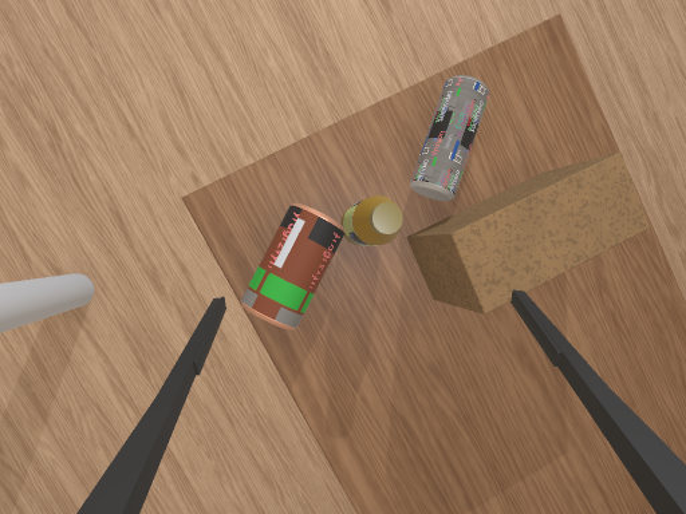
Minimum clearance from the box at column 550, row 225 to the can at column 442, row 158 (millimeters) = 20
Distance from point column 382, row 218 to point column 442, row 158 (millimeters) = 122
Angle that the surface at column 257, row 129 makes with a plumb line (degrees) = 90
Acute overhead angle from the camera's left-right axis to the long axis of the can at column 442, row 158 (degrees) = 70
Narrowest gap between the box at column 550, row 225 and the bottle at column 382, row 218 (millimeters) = 31
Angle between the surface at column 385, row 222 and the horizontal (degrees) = 1
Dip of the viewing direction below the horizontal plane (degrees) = 79
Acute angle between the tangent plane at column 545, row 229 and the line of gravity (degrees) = 90
